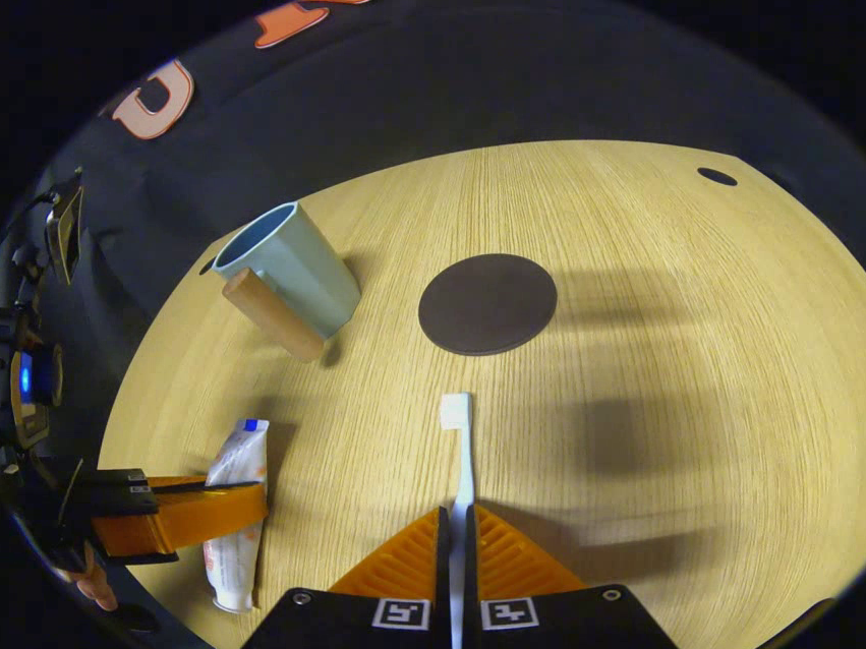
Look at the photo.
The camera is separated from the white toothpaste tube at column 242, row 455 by 15.1 centimetres.
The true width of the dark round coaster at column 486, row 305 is 8.7 centimetres.
